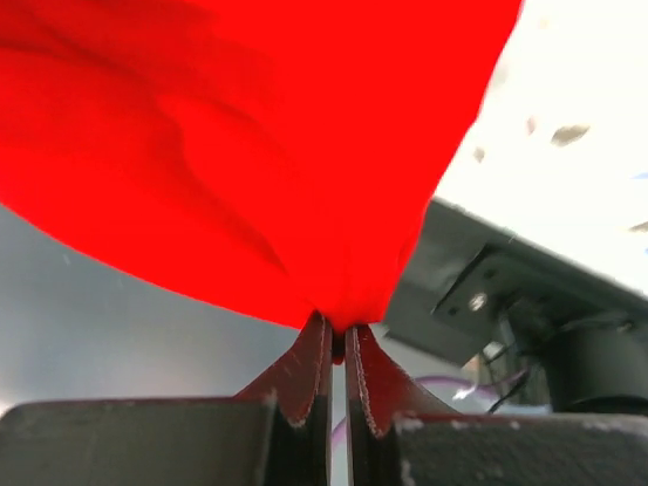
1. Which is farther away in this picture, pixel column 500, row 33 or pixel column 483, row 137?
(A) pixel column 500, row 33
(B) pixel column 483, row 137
B
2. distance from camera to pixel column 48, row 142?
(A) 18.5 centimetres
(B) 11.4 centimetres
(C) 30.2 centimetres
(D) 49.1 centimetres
A
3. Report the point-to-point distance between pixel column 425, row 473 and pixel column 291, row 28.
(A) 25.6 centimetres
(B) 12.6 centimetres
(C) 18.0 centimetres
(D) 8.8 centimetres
C
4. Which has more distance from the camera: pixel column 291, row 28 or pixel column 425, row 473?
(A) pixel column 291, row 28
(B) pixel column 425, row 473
A
